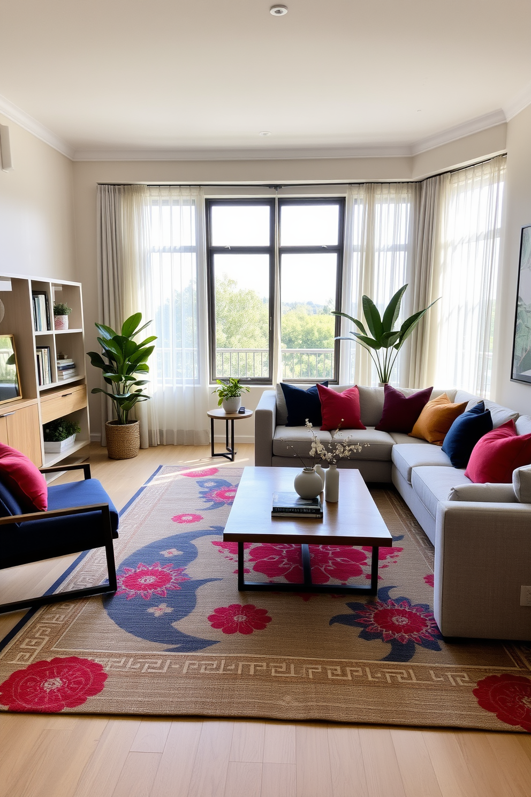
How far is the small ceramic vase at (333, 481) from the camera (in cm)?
308.1
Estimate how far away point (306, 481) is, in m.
2.984
